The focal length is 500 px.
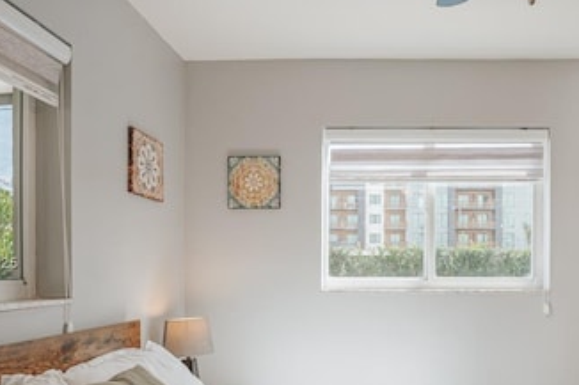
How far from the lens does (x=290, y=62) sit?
127 inches

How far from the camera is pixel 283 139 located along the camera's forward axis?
125 inches

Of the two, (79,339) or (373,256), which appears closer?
(79,339)

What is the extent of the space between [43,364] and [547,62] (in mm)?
3024

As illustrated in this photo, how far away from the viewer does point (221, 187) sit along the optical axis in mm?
3202

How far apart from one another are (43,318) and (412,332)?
6.42 feet

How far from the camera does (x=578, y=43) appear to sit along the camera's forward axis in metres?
2.74

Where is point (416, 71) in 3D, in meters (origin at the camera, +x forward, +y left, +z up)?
(3.09, -0.79, 0.72)

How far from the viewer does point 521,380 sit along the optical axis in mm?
2735

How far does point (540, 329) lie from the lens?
277 cm

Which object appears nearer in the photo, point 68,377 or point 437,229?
point 68,377

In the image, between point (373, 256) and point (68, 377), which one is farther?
point (373, 256)

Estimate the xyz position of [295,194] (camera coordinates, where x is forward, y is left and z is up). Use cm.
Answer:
(312, -6, -2)

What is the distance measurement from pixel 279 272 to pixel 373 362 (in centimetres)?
80

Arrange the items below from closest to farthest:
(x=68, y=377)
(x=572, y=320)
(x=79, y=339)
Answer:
(x=68, y=377) → (x=79, y=339) → (x=572, y=320)

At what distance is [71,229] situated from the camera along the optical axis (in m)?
2.01

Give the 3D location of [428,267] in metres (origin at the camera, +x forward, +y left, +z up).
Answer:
(3.05, -0.89, -0.48)

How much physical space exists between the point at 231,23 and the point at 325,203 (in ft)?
3.65

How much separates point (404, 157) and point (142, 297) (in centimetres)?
171

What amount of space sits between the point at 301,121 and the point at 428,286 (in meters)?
1.30

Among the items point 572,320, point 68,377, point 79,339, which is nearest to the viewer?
point 68,377

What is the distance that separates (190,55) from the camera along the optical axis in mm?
3250

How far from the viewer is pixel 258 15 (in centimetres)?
268
